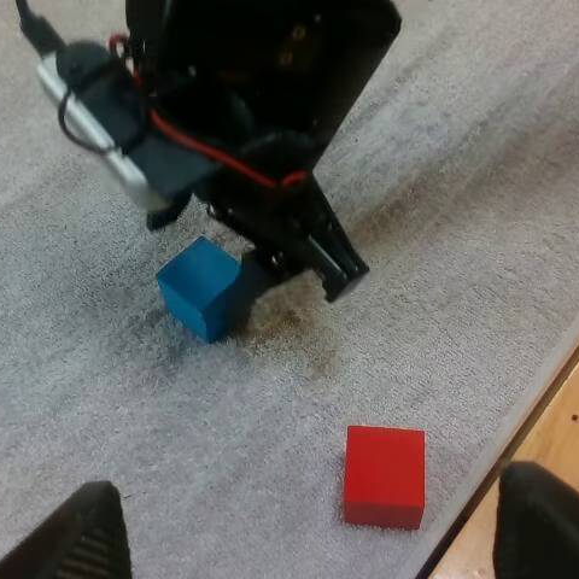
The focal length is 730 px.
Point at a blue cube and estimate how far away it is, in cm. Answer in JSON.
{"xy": [200, 287], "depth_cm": 41.8}
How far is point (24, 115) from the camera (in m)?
0.569
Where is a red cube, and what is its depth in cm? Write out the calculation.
Pixel: (385, 474)
Opposite edges: (344, 476), (425, 479)
Size in the image = √((425 − 344)² + (479 − 476)²) = 81 px
Physical size ≈ 3.6 cm
Depth = focal length × physical size ÷ size in the image = 730 × 3.6 ÷ 81 = 32.4 cm
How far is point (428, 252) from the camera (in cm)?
47.2
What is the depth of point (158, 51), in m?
0.283
